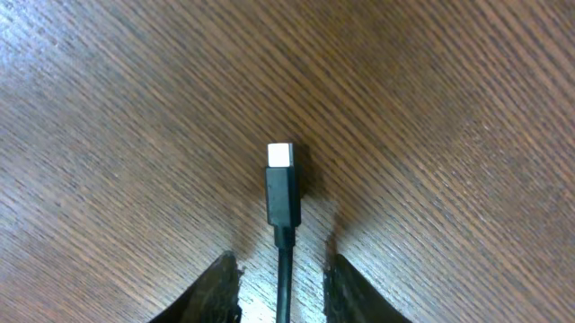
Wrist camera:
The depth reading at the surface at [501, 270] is 10.1 centimeters.
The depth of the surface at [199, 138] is 9.2 centimeters.
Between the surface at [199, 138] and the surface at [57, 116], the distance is 4.6 centimeters.
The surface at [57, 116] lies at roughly 9.2 centimeters from the camera.
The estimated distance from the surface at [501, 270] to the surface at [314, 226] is 6.8 centimeters.
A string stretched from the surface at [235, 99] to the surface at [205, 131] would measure 1.4 centimeters.
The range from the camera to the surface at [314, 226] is 9.8 centimeters.
